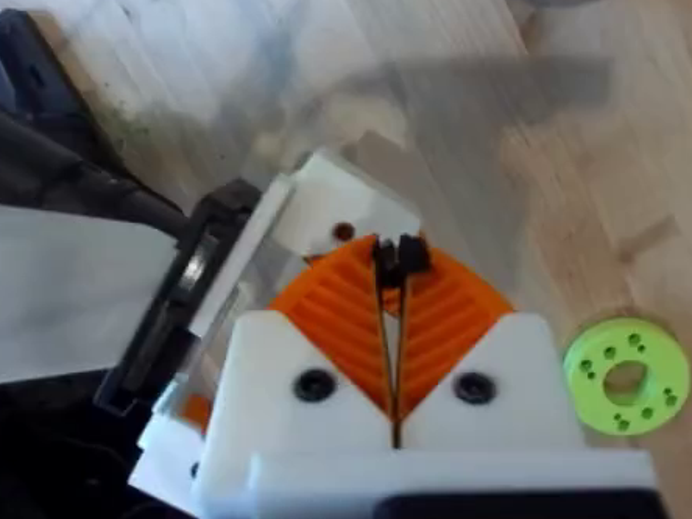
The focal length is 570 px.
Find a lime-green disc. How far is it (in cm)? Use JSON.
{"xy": [627, 342], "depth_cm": 41.0}
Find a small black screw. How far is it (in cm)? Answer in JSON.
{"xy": [474, 385], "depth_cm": 13.1}
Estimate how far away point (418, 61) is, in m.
0.39
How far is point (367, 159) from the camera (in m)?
0.41
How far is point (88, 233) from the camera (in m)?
0.20
